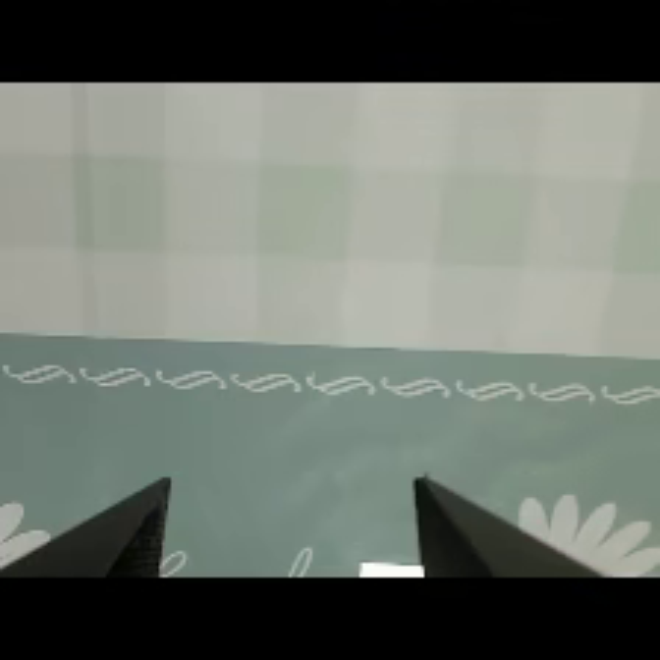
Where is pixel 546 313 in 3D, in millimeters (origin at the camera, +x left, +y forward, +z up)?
(-121, 314, 25)

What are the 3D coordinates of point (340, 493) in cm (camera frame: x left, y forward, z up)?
(-2.7, 34.3, -6.5)

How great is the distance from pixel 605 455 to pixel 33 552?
0.289 metres

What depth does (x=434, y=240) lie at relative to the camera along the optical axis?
30.2cm

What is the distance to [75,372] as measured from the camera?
31.9 cm

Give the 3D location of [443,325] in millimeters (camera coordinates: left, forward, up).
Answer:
(-73, 315, 19)

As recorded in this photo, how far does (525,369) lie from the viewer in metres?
0.323

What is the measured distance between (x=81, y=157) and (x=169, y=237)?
49mm

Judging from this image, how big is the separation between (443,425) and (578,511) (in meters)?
0.088

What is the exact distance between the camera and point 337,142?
0.289 meters

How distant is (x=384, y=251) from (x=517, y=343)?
0.078 m

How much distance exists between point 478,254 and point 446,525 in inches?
6.68

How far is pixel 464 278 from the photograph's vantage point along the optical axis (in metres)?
0.308

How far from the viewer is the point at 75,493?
0.340 meters

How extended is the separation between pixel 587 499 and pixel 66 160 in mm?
299

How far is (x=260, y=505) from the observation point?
345 mm

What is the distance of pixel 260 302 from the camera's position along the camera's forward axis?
1.017ft

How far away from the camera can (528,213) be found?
299mm
